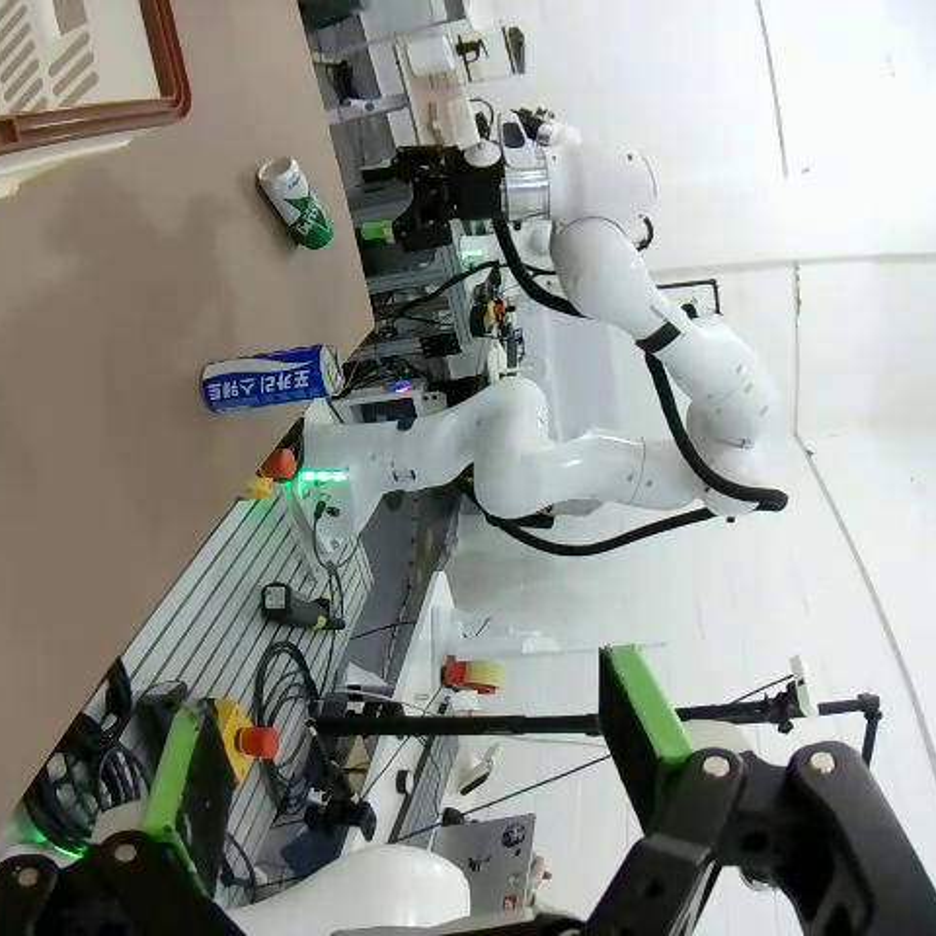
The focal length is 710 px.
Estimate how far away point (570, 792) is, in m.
1.947
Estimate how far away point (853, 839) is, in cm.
6.8
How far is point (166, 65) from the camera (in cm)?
28.8
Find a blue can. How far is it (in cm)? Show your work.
Location: (295, 375)
Opposite edges: (267, 353), (275, 404)
Size in pixels = √((275 - 267)² + (404 - 353)²) = 52 px
Physical size ≈ 4.9 cm
Depth = focal length · physical size / size in pixels = 710 · 4.9 / 52 = 66.9 cm
